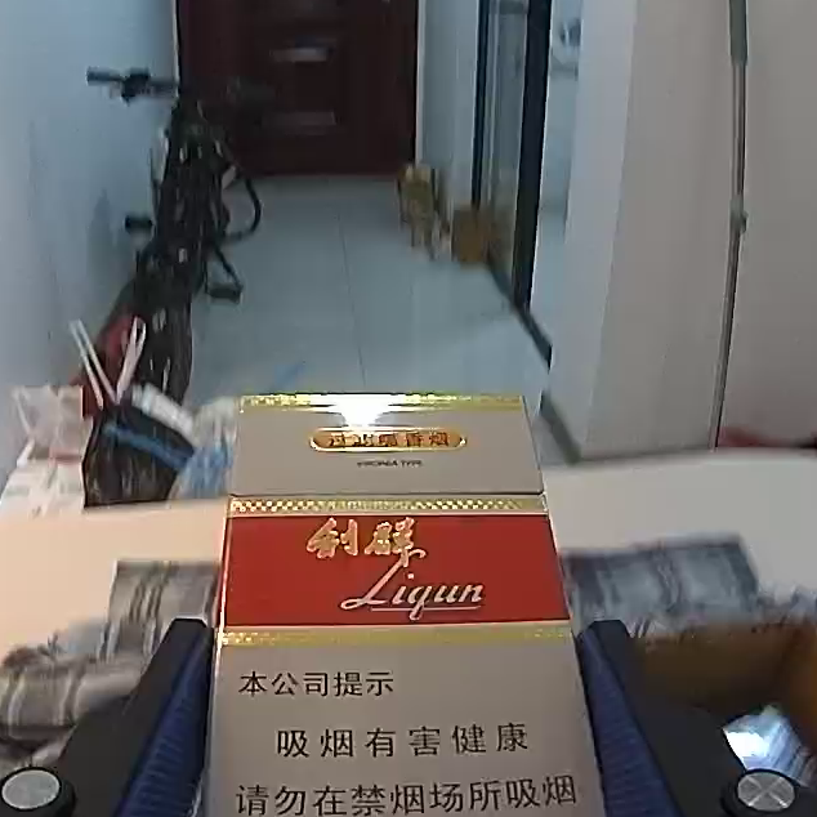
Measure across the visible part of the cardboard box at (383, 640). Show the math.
Actual size ~ 5.2 cm
Endpoints: (218, 641), (571, 639)
Apparent size = sqrt((571 - 218)**2 + (641 - 639)**2) = 353 px
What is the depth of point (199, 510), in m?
0.485
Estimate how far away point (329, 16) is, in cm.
351.5
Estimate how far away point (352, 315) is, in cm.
256.9
